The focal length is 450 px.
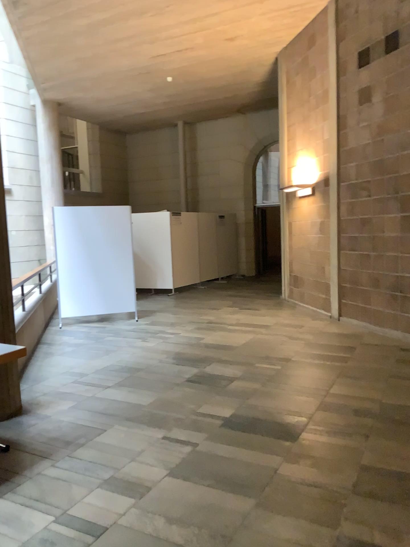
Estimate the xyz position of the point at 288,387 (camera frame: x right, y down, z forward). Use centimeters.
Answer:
(77, 107, 422)

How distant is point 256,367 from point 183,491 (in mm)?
2280

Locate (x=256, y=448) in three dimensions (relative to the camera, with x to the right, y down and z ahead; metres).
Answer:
(0.34, 1.20, 3.09)

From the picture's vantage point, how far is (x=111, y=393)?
4180mm

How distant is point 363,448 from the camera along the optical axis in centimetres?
305

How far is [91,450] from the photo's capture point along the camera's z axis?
313 cm

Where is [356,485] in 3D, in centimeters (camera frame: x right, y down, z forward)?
(87, 123, 263)

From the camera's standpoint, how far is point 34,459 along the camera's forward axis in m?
3.03

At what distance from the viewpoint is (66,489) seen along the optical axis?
8.76ft

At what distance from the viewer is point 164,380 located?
14.7ft

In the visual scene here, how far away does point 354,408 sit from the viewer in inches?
146

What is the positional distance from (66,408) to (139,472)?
4.23 ft

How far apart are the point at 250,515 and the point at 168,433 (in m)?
1.09

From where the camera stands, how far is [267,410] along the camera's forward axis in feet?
12.2

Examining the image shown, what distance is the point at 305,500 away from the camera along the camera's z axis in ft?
8.23
